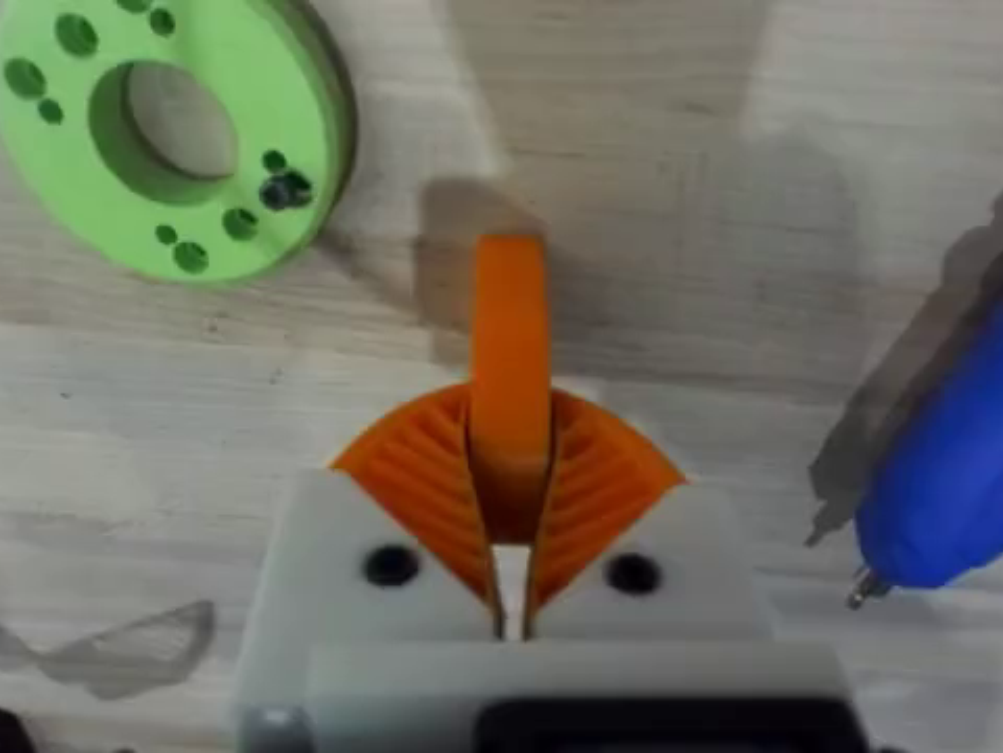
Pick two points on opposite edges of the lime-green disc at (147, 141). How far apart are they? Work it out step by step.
Real size ~ 8.9 cm
Edge pixels: (5, 141), (352, 141)
Size in the image = 352 - 5 = 347 px
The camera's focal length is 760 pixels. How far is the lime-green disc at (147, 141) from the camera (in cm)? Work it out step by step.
Distance = focal length * real size / size in the image = 760 * 8.9 / 347 = 19.5 cm
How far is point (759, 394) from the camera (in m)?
0.260
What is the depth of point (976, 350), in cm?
22.5
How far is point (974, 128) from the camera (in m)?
0.207
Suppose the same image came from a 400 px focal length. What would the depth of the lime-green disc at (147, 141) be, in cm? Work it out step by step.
Distance = focal length * real size / size in the image = 400 * 8.9 / 347 = 10.3 cm
